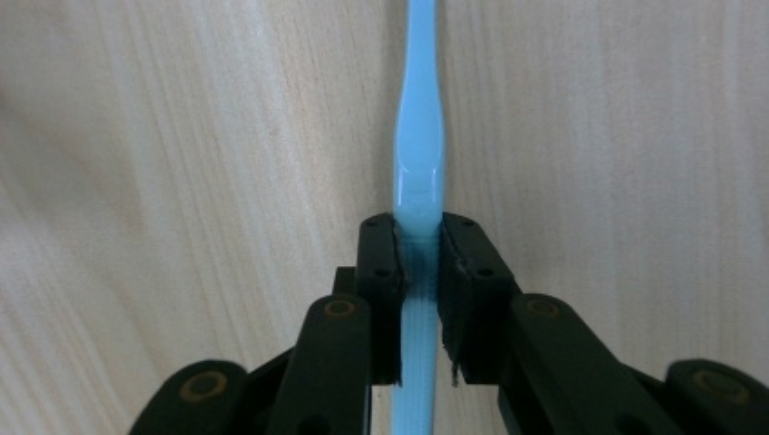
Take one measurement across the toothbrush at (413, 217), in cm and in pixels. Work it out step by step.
Physical size ≈ 1.1 cm
Edges: (393, 217), (441, 217)
Size in pixels = 441 - 393 = 48 px
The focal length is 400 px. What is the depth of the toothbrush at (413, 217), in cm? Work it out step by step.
Distance = focal length · physical size / size in pixels = 400 · 1.1 / 48 = 9.2 cm
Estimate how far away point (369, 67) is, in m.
0.102
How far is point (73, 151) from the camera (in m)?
0.109
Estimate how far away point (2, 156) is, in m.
0.110
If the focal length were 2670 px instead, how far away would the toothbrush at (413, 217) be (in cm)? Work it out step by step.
Distance = focal length · physical size / size in pixels = 2670 · 1.1 / 48 = 61.2 cm
